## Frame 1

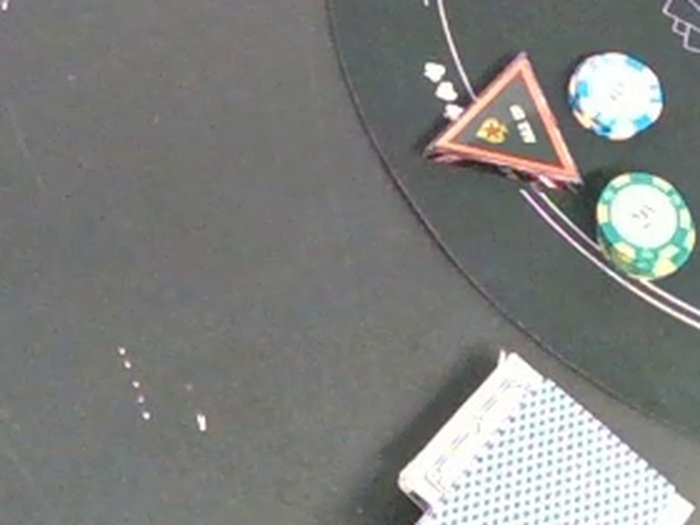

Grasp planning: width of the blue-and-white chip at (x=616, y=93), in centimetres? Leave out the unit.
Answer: 4.2
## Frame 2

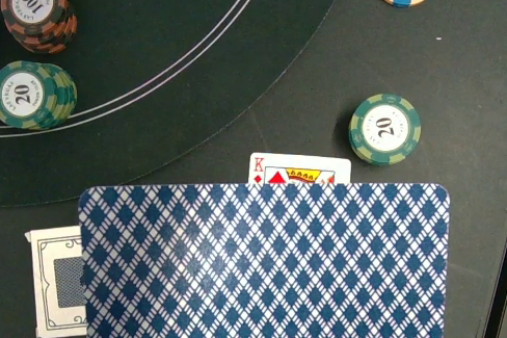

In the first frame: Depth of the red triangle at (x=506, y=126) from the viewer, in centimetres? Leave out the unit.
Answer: 42.6
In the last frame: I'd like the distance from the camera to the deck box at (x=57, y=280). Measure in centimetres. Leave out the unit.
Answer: 23.7
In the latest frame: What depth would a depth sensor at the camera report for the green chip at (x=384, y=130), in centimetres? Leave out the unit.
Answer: 23.3
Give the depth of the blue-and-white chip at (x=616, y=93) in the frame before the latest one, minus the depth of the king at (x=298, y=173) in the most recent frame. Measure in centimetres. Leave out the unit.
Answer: 19.1
